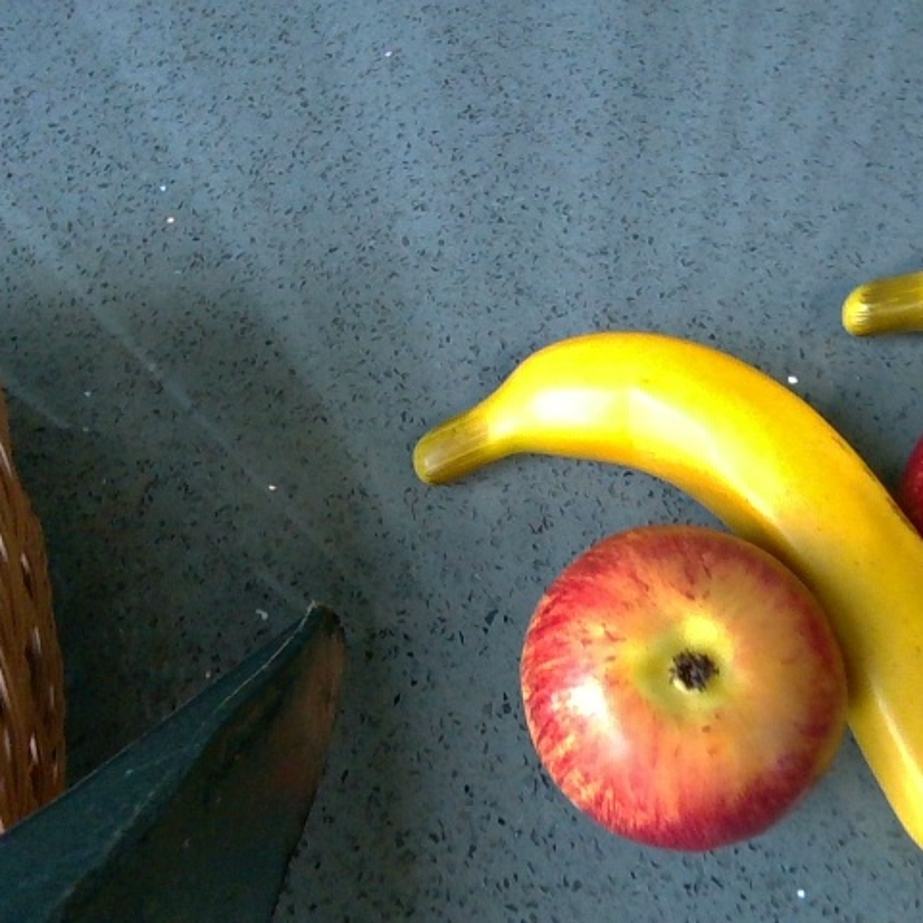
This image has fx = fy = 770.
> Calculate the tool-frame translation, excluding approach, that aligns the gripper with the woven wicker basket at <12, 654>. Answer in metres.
Left 0.118 m / down 0.034 m.
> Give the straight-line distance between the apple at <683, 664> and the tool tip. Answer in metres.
Around 0.052 m.
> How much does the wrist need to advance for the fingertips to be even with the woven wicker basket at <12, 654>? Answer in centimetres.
Around 3.2 cm.
